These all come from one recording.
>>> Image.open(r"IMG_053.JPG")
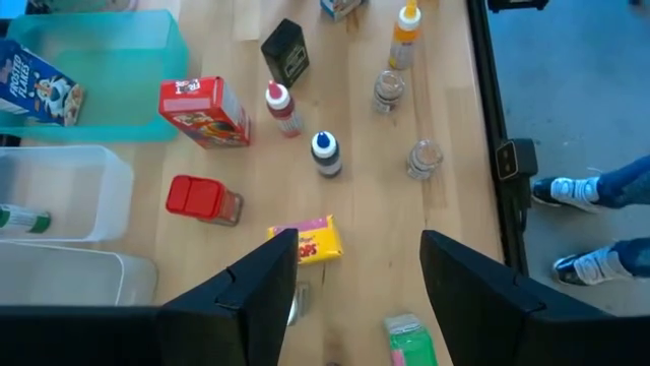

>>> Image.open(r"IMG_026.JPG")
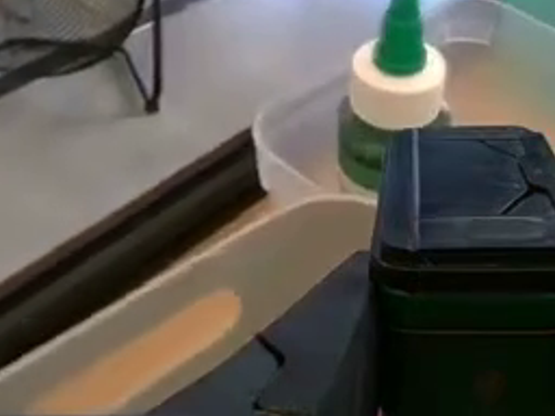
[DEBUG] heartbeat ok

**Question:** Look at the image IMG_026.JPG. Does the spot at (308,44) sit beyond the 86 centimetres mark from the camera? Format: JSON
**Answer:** {"value": true}

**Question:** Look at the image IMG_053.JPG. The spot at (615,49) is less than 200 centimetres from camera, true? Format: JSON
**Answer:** {"value": true}

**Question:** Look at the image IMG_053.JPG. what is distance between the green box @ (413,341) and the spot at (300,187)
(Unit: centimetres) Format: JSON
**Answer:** {"value_cm": 24.8}

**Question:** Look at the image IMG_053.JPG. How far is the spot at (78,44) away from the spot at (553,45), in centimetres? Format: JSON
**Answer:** {"value_cm": 165.0}

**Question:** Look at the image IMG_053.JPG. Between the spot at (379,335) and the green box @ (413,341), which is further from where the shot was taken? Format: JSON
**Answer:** {"value": "spot at (379,335)"}

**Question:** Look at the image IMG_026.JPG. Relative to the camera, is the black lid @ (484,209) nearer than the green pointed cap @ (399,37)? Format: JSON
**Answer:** {"value": true}

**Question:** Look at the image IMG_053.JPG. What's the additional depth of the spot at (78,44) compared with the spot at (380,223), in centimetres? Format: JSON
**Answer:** {"value_cm": 10.0}

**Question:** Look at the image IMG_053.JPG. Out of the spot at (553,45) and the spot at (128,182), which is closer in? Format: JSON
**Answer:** {"value": "spot at (128,182)"}

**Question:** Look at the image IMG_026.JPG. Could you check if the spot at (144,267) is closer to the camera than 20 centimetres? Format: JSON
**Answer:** {"value": false}

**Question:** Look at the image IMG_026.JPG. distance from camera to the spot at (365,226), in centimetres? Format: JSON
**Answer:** {"value_cm": 18.6}

